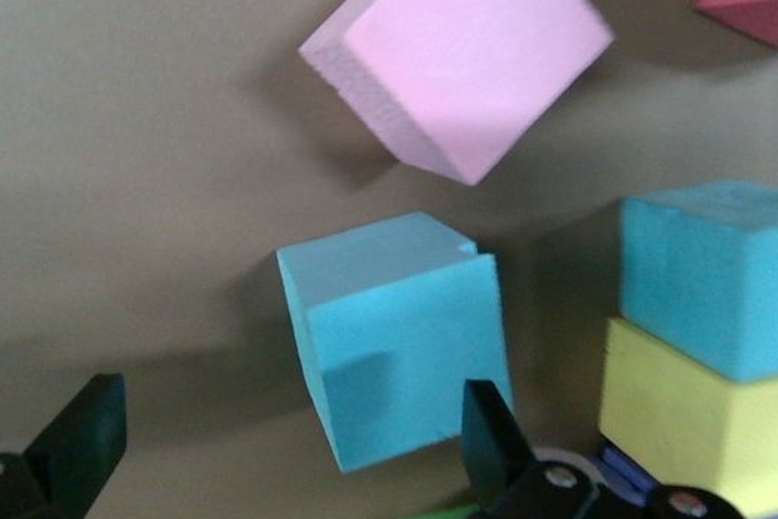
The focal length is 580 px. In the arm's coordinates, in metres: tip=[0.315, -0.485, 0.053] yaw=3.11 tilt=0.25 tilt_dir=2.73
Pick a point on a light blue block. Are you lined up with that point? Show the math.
Light blue block: pixel (393, 349)
Where the gripper would land: (265, 321)
Gap right in the image ≈ 0.033 m
Gap up in the image ≈ 0.011 m, ignoring height (the point only appears below the landing spot because of the viewpoint)
Image right, in the arm's axes = (cos(yaw), sin(yaw)) = (cos(3.11), sin(3.11)) = (-1.000, 0.032)
Image up, in the arm's axes = (-sin(yaw), cos(yaw)) = (-0.032, -1.000)
Move = gap right · image right + gap up · image up = 0.033 · (-1.000, 0.032) + 0.011 · (-0.032, -1.000) = (-0.033, -0.010) m
New position = tip + move = (0.315, -0.485) + (-0.033, -0.010) = (0.282, -0.495) m
Length of the move = √((-0.033)² + (-0.010)²) = 0.034 m
Lined up (within 0.02 m)? 0.034 ≥ 0.02, so no
